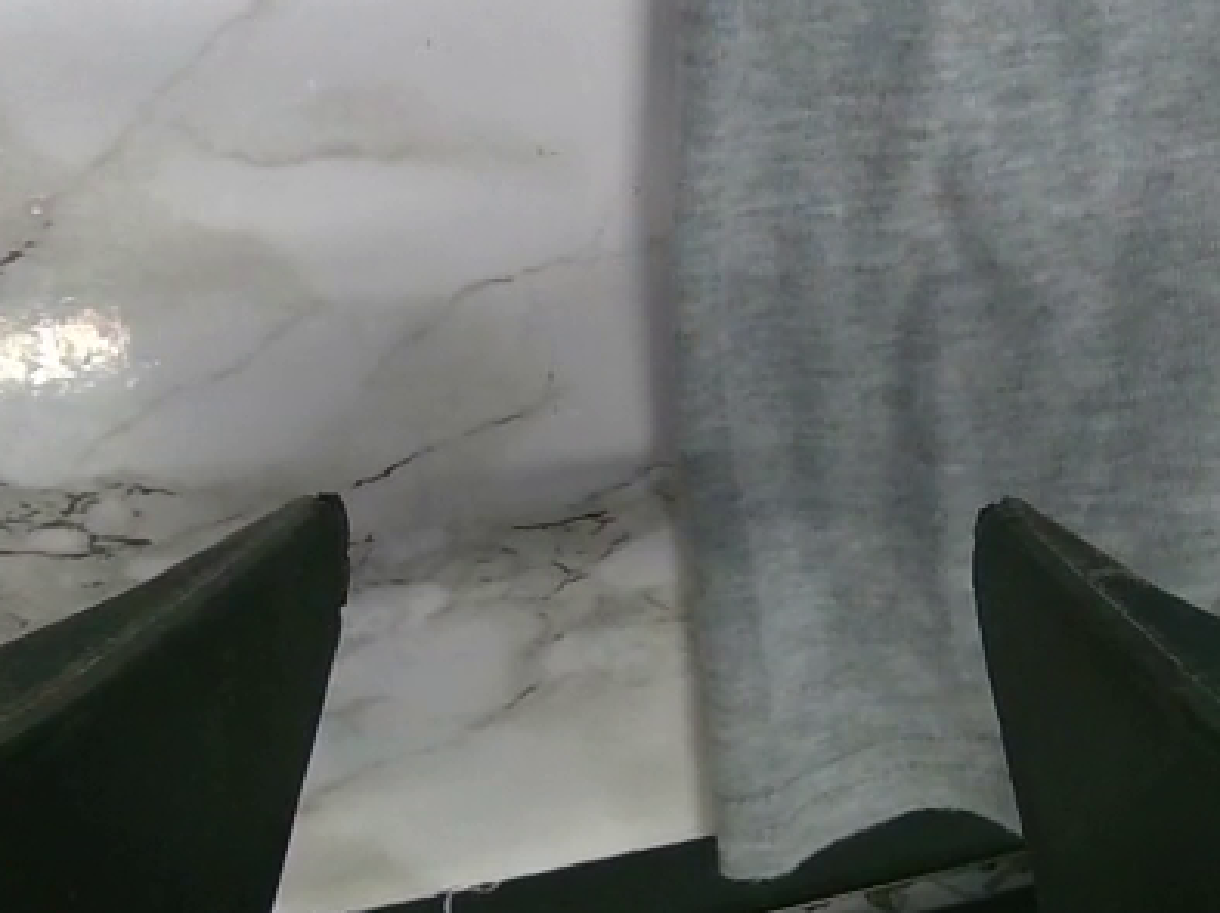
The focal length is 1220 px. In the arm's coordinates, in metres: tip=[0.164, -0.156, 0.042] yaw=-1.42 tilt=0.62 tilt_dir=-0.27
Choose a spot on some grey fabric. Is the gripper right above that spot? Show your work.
Grey fabric: at (1184, 63)
Where the gripper would land: (604, 442)
Error right in the image ≈ 0.090 m
Error up in the image ≈ 0.052 m
Image right, in the arm's axes = (cos(yaw), sin(yaw)) = (cos(-1.42), sin(-1.42)) = (0.150, -0.989)
Image up, in the arm's axes = (-sin(yaw), cos(yaw)) = (0.989, 0.150)
Move = error right × image right + error up × image up = 0.090 × (0.150, -0.989) + 0.052 × (0.989, 0.150) = (0.065, -0.081) m
Goal = tip + move = (0.164, -0.156) + (0.065, -0.081) = (0.229, -0.237) m
Distance to move = √(0.065² + (-0.081)²) = 0.104 m
Lined up (within 0.02 m)? 0.104 ≥ 0.02, so no
